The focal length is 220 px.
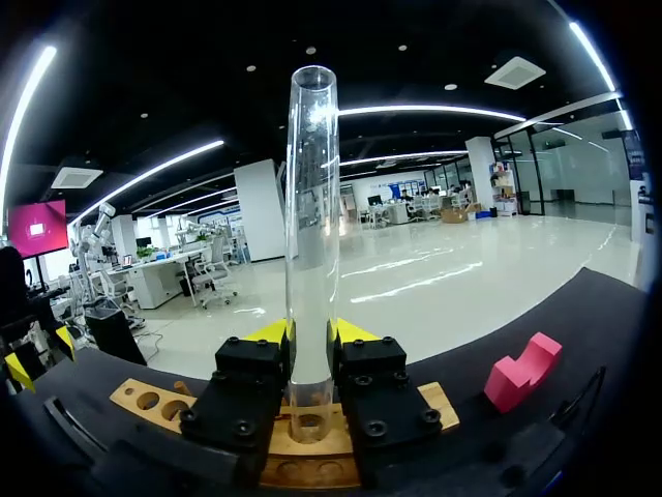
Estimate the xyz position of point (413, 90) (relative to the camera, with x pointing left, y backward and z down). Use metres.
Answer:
(-1.532, -2.647, -2.411)

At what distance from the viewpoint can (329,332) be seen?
3.42 inches

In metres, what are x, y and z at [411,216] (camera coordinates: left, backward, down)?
(-2.526, -5.516, -0.650)

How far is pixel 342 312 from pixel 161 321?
2.303 meters

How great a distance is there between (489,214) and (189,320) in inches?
274.75

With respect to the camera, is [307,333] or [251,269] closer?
[307,333]

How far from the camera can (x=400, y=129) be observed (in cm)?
432.1

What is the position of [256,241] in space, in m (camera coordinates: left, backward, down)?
(1.446, -5.016, 0.018)

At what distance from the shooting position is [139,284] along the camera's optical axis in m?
2.588

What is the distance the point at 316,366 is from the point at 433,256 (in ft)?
11.584

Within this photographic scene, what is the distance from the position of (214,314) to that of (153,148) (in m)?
2.839

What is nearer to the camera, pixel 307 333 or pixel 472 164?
pixel 307 333

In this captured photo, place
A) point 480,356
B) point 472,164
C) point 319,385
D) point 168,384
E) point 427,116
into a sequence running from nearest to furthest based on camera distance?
1. point 319,385
2. point 480,356
3. point 168,384
4. point 427,116
5. point 472,164

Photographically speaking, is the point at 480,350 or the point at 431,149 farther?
the point at 431,149

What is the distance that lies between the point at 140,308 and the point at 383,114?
5.703 metres

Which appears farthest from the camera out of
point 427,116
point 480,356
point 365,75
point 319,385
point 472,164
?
point 472,164

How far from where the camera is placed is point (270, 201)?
492.2 centimetres

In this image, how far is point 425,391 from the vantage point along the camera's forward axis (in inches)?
3.45

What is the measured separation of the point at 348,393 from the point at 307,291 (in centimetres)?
4.2

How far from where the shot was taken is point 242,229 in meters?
5.127

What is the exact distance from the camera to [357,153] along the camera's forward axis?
488.1 centimetres

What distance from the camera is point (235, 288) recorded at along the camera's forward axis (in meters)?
3.317

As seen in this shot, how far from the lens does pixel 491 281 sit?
1.830 metres
